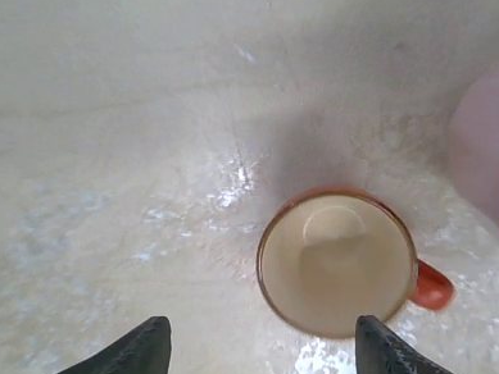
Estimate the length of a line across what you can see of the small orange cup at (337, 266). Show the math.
Real size ≈ 6.5 cm
Opposite edges: (275, 312), (401, 219)
Apparent size = sqrt((401 - 275)^2 + (312 - 219)^2) = 157 px
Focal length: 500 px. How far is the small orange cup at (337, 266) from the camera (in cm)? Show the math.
Depth = focal length * real size / apparent size = 500 * 6.5 / 157 = 20.7 cm
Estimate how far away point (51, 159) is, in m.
0.25
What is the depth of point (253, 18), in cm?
22.8
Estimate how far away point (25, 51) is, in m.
0.24
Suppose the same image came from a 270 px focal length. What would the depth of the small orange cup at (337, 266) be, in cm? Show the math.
Depth = focal length * real size / apparent size = 270 * 6.5 / 157 = 11.2 cm
